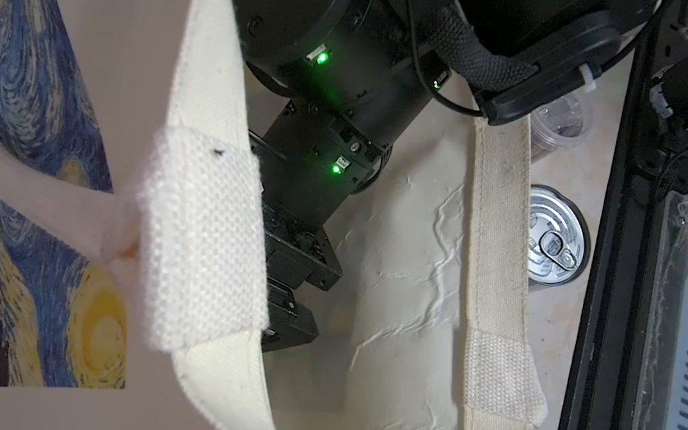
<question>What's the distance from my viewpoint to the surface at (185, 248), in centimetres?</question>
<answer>about 6.7 centimeters</answer>
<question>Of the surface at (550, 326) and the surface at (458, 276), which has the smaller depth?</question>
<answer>the surface at (458, 276)</answer>
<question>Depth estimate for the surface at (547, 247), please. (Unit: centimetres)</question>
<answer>about 34.8 centimeters</answer>
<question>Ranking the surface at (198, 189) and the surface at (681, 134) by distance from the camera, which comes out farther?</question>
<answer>the surface at (681, 134)</answer>
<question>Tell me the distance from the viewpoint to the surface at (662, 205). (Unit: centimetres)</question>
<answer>about 49.0 centimeters</answer>
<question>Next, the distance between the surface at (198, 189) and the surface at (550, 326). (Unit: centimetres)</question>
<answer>about 41.1 centimeters</answer>
